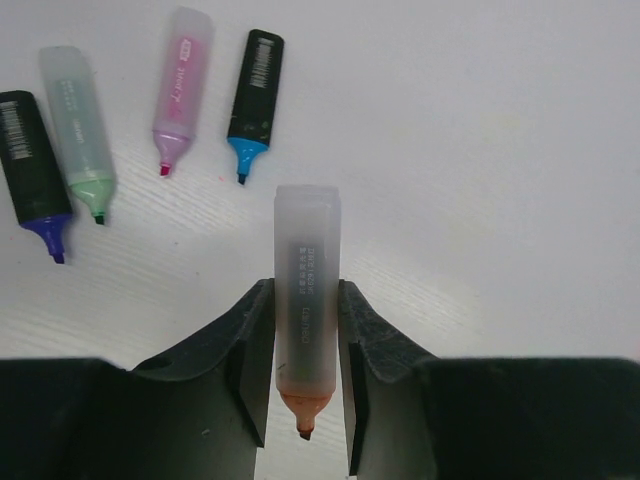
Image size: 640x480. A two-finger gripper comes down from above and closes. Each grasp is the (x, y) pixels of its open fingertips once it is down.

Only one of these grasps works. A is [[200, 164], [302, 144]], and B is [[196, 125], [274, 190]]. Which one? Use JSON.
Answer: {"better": "A", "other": "blocked"}

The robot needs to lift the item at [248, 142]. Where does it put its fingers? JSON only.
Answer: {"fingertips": [[215, 100], [290, 119]]}

